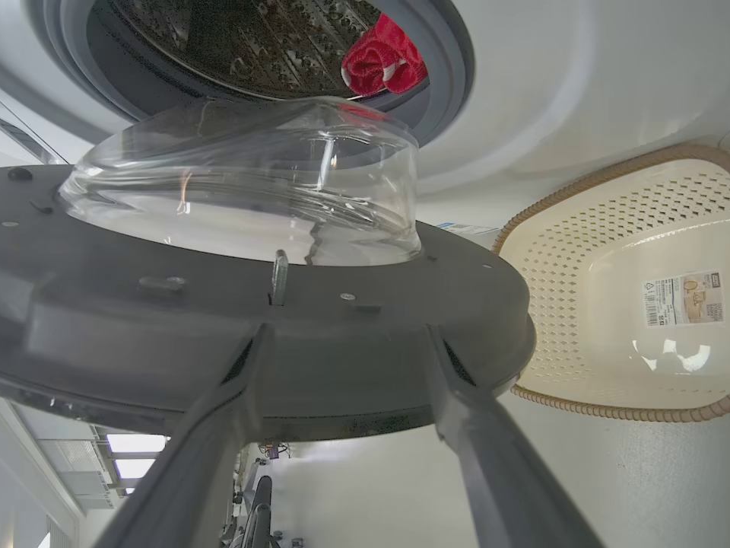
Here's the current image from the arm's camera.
Q: So which is further, the point at (442, 82) or the point at (671, 195)?
A: point at (671, 195)
Q: Which of the point at (470, 66) and the point at (616, 323) is at the front, depth-wise?
A: point at (470, 66)
Q: As seen in the photo, which lies farther from the camera: the point at (605, 422) or the red clothes seen at (382, 64)?
A: point at (605, 422)
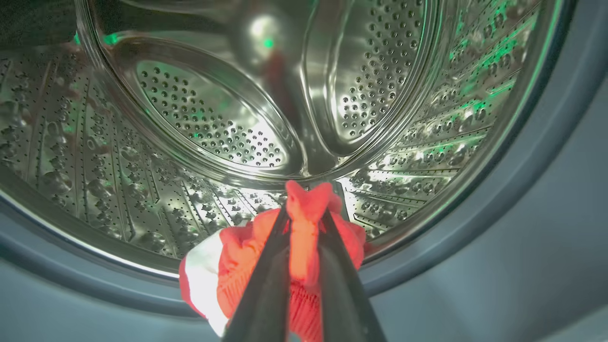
Q: So which is further, the point at (69, 318) or the point at (107, 296)?
A: point at (107, 296)
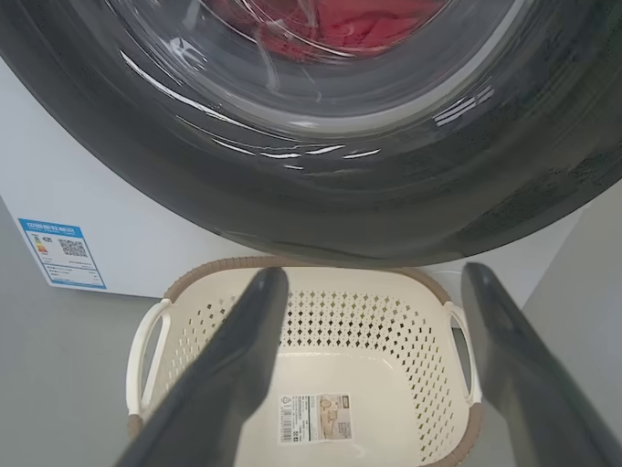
Q: So which is further, the point at (426, 388) or the clothes seen at (355, 15)?
A: point at (426, 388)
